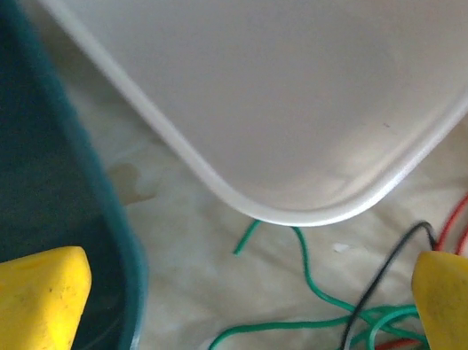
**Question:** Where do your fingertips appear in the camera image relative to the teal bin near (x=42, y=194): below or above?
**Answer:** below

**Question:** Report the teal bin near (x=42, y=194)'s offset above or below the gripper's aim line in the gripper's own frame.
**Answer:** down: 0.034 m

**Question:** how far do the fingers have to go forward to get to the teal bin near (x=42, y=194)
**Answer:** roughly 0.082 m

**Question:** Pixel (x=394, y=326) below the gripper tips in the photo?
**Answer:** yes

